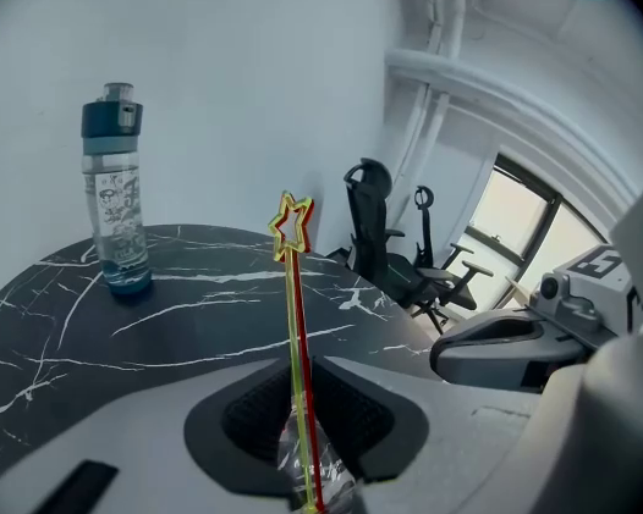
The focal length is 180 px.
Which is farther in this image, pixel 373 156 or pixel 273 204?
pixel 373 156

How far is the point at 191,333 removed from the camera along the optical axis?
0.179 meters

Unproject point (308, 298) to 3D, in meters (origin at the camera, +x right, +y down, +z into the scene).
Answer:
(-0.022, 0.072, 0.313)

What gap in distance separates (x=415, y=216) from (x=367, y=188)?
106.0 cm

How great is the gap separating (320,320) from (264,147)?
2.360 feet

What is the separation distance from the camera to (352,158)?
53.14 inches

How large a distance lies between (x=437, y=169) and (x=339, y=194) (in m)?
0.993

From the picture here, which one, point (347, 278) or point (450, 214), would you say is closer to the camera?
point (347, 278)

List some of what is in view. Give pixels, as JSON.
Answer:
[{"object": "cup", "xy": [318, 492]}]

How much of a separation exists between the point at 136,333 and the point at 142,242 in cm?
11.9

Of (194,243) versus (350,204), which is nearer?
(194,243)

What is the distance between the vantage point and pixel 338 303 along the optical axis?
0.326 metres

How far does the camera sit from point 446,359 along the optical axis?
9.7cm

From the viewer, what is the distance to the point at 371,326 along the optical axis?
0.300 metres

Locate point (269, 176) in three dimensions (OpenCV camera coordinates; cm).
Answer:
(-23.0, -36.9, 78.1)

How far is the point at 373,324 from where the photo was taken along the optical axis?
307 millimetres

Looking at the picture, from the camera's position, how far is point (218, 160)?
1.750 feet

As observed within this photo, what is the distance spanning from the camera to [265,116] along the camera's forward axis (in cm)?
60.1
